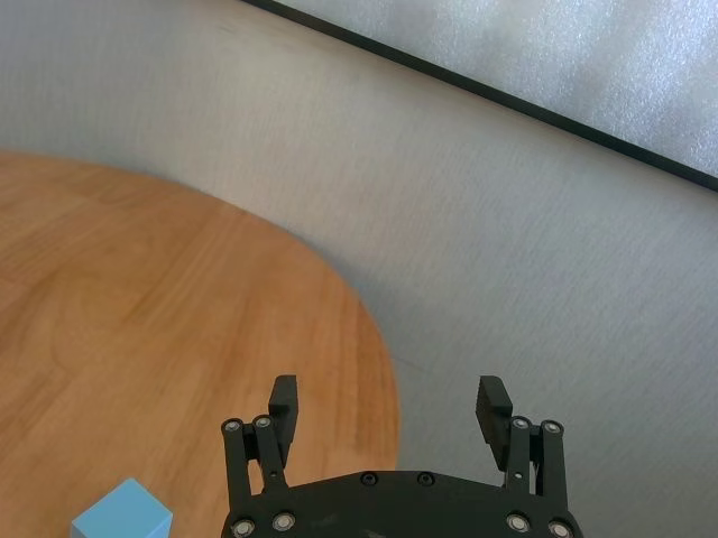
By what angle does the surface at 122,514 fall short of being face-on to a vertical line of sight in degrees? 2 deg
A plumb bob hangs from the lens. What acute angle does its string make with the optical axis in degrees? 63 deg
